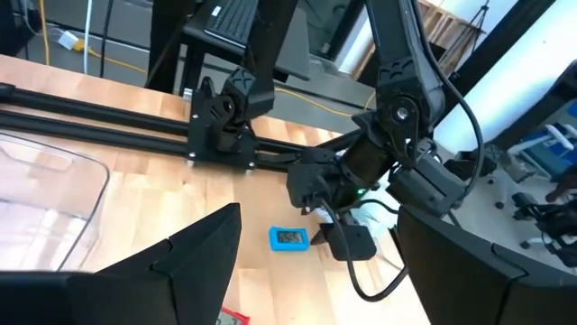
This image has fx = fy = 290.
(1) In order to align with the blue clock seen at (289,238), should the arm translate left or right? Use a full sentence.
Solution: Relative to my fingers, the blue clock seen at (289,238) is on my left.
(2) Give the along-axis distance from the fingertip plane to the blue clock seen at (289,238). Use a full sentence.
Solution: The remaining forward travel before the fingers are even with the blue clock seen at (289,238) is 0.315 m.
